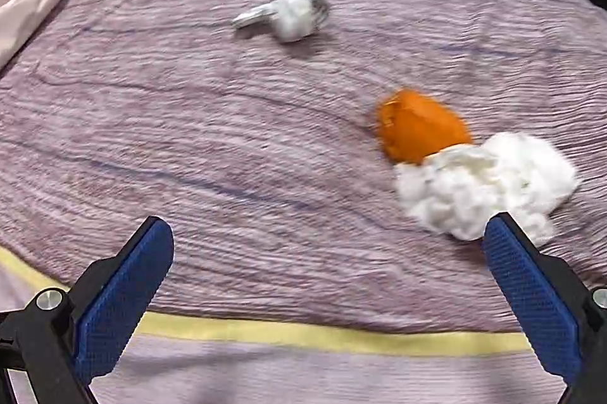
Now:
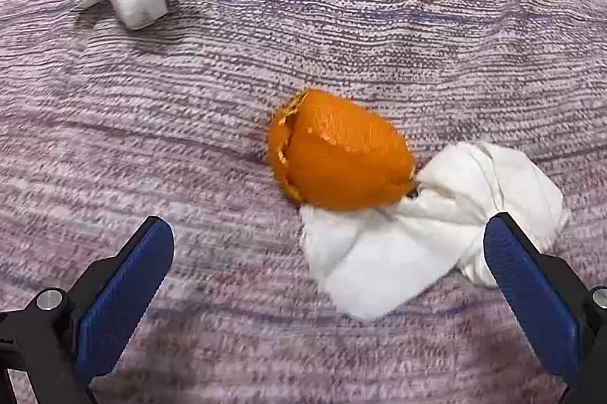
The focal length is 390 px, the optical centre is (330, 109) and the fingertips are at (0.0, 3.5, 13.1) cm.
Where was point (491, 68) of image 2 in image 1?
[527, 85]
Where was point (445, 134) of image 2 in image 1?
[494, 128]
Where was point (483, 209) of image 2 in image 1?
[518, 171]
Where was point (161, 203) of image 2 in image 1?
[309, 142]
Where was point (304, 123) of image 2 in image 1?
[403, 106]
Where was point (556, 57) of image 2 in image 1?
[573, 79]
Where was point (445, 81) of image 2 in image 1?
[495, 94]
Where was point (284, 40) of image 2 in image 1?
[388, 59]
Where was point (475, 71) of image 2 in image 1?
[515, 87]
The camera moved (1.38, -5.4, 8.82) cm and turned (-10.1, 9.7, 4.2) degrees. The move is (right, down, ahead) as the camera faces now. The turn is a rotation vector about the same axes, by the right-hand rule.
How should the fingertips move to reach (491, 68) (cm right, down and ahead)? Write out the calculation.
Same point in image 1: (527, 85)
Lens distortion: large, but it has little effect on this depth
Without the rotation = (527, 85) rotated by (10.1, -9.7, -4.2) degrees = (450, 7)
Disparity in y = 7 − 68 = -61 px
Pixels from centre = 7 − 109 = -102 px
Depth = (focal length × move down − pixels from centre × move ahead) / disparity = (390 × (-5.4) − (-102) × 8.82) / (-61) = (-2106 − (-899.64)) / (-61) = -1206.36 / (-61) = 19.8 cm
Right of the camera ≈ 8.7 cm
Down from the camera ≈ -2.2 cm
Offset = (right, down, depth) − fingertips = (8.7, -2.2, 19.8) − (0.0, 3.5, 13.1) = (8.7, -5.7, 6.7) cm
Between the fingers? no
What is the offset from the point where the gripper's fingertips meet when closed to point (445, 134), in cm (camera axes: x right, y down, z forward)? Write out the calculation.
Same point in image 1: (494, 128)
Lens distortion: small
Without the rotation = (494, 128) rotated by (10.1, -9.7, -4.2) degrees = (420, 50)
Disparity in y = 50 − 134 = -84 px
Pixels from centre = 50 − 109 = -59 px
Depth = (focal length × move down − pixels from centre × move ahead) / disparity = (390 × (-5.4) − (-59) × 8.82) / (-84) = (-2106 − (-520.38)) / (-84) = -1585.62 / (-84) = 18.9 cm
Right of the camera ≈ 5.8 cm
Down from the camera ≈ 1.3 cm
Offset = (right, down, depth) − fingertips = (5.8, 1.3, 18.9) − (0.0, 3.5, 13.1) = (5.8, -2.2, 5.8) cm
Between the fingers? no
